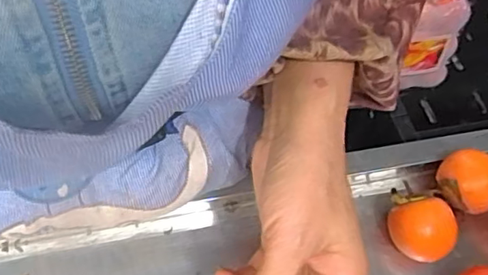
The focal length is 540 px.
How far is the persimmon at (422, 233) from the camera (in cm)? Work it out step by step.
Endpoints: (386, 229), (458, 229)
True span ≈ 5.1 cm
Span in the image = 458 − 386 = 72 px
Distance from the camera = focal length × true span / span in the image = 540 × 5.1 / 72 = 38.2 cm
